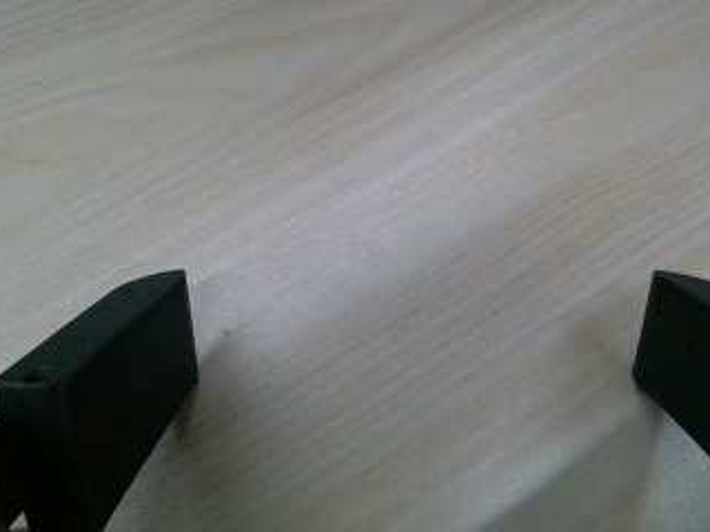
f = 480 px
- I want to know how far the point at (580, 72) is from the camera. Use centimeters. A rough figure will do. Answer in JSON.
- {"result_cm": 18}
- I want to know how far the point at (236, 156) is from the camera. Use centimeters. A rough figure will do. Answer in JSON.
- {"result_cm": 16}
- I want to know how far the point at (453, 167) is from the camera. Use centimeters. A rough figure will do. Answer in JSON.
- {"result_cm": 16}
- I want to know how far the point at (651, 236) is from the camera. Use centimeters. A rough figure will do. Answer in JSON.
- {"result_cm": 14}
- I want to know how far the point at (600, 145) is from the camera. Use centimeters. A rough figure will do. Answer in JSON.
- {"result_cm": 16}
